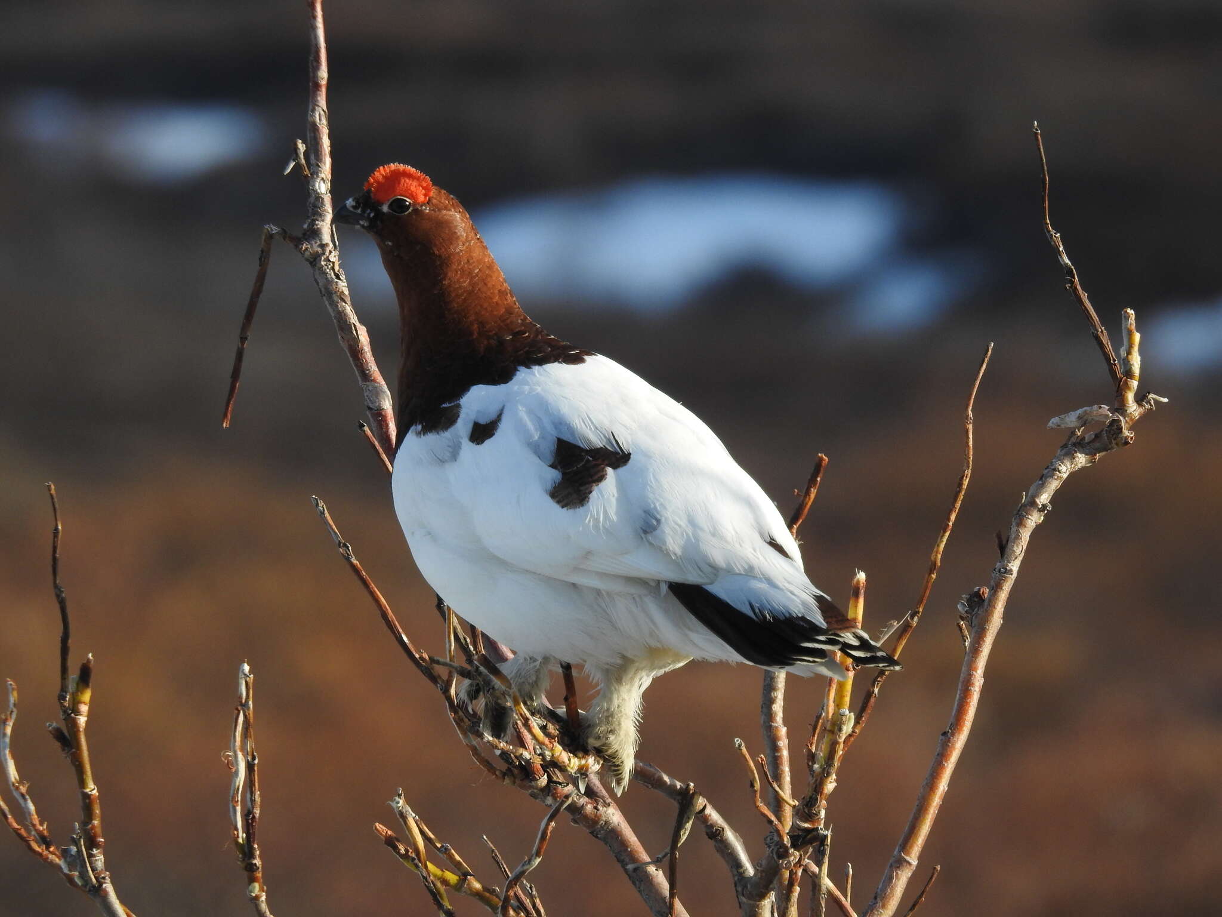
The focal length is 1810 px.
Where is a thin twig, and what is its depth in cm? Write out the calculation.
Location: (932, 557)
Edge pixels: (848, 745), (991, 341)
Size in the image = √((991 − 848)² + (745 − 341)²) = 429 px
Real size ≈ 19.4 cm
Distance from the camera = focal length × real size / size in the image = 1810 × 19.4 / 429 = 81.9 cm
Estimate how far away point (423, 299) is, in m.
1.003
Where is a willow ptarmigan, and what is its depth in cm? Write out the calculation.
Location: (576, 492)
Edge pixels: (341, 208), (801, 673)
Size in the image = √((801 − 341)² + (673 − 208)²) = 654 px
Real size ≈ 31.4 cm
Distance from the camera = focal length × real size / size in the image = 1810 × 31.4 / 654 = 86.9 cm
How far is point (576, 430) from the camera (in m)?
0.879
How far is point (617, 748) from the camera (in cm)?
90.5
